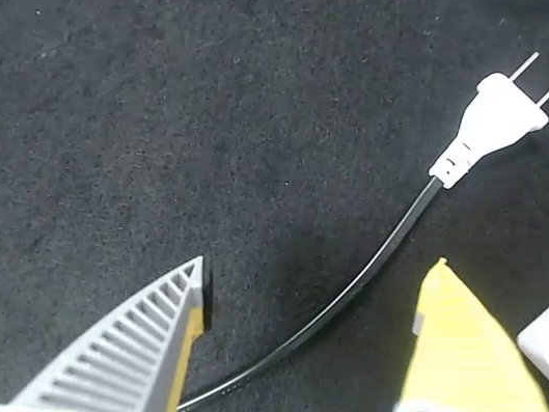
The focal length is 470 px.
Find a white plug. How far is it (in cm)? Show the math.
Position in the image: (502, 113)
Opposite edges: (476, 96), (509, 145)
Size in the image = sqrt((509 - 476)**2 + (145 - 96)**2) = 59 px
Actual size ~ 2.0 cm
Distance from the camera = focal length * actual size / size in the image = 470 * 2.0 / 59 = 15.9 cm
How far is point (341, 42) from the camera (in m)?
0.173
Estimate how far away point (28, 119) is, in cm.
17.5
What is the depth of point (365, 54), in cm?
17.2
